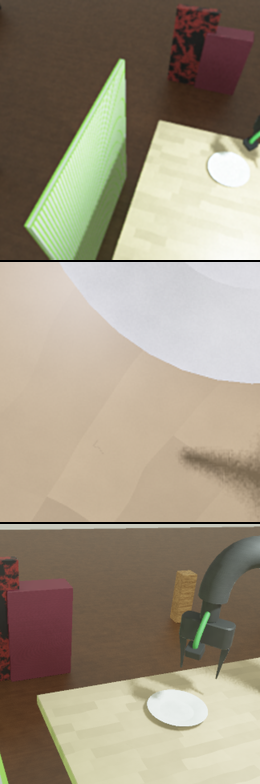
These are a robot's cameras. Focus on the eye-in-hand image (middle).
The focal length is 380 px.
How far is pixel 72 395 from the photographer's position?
7.34 inches

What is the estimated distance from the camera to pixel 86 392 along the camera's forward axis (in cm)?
18.4

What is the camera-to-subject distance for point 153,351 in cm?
15.4

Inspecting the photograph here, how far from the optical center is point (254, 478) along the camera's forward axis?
0.176 m

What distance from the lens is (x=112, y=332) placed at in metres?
0.172
